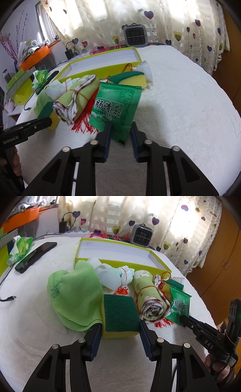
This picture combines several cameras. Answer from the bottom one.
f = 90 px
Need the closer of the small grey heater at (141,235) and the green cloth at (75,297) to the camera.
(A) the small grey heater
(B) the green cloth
B
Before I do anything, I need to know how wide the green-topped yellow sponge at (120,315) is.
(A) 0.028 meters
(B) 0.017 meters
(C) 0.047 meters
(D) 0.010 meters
C
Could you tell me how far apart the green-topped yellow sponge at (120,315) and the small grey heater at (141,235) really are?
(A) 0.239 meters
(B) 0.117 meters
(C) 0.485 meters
C
